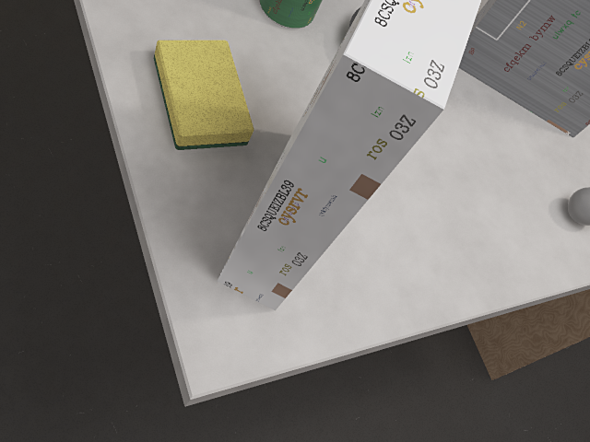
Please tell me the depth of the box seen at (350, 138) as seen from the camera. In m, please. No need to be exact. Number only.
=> 0.37
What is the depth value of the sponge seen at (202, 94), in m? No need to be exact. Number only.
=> 0.63
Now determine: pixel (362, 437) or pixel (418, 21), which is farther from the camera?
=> pixel (362, 437)
